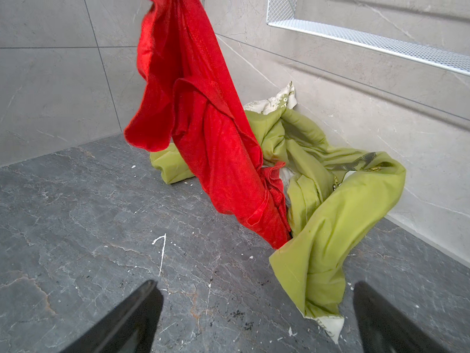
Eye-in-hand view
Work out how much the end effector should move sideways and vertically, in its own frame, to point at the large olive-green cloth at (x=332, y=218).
right by 0.107 meters / down by 0.085 meters
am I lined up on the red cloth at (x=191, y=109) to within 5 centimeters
no
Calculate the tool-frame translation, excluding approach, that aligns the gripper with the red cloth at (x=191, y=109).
left by 0.064 meters / up by 0.054 meters
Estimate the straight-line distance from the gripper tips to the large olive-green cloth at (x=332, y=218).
0.207 meters
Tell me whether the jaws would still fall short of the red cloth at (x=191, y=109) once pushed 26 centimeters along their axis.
no
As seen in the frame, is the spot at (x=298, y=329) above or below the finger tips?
below
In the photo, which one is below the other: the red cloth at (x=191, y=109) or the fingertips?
the fingertips
